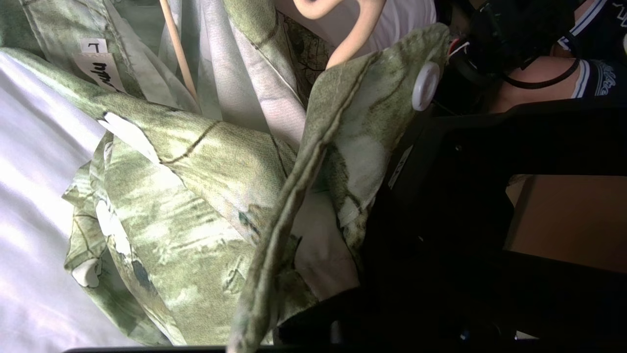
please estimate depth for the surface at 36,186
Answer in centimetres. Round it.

27 centimetres

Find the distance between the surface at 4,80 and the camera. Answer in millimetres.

268 millimetres

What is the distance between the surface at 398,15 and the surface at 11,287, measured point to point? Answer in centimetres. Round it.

59 centimetres

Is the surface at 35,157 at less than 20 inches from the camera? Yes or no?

yes

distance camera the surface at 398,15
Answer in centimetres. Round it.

52 centimetres

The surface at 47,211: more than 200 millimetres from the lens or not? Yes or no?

yes

